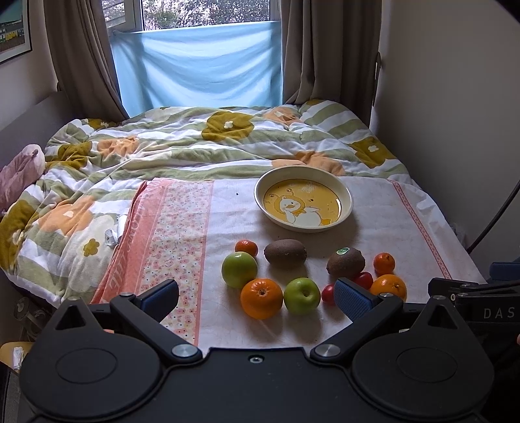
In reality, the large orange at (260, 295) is 5.8 centimeters wide.
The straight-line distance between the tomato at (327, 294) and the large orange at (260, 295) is 10.2 centimeters.
